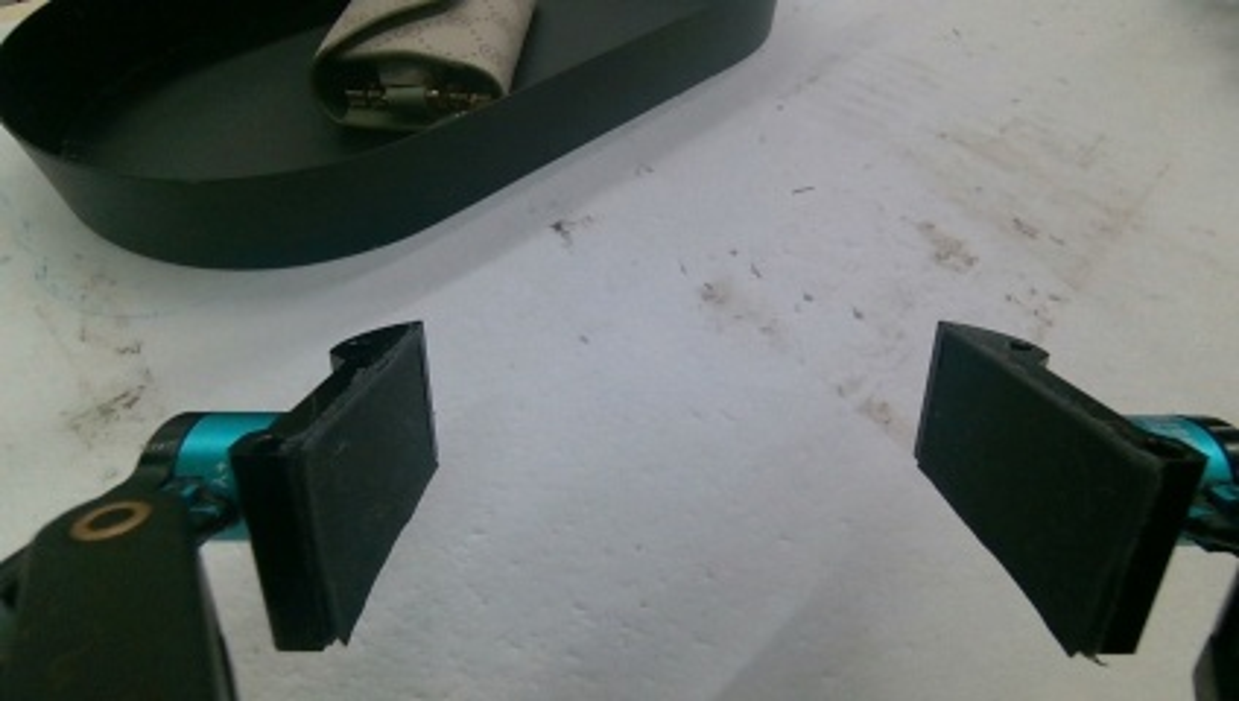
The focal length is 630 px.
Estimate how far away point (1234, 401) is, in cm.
15.9
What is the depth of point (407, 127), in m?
0.214
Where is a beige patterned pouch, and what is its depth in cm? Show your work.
Pixel: (416, 62)
Endpoints: (314, 65), (515, 65)
Apparent size = 515 - 314 = 201 px
Real size ≈ 6.4 cm
Distance from the camera = focal length · real size / apparent size = 630 · 6.4 / 201 = 20.1 cm
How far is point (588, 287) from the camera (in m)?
0.174
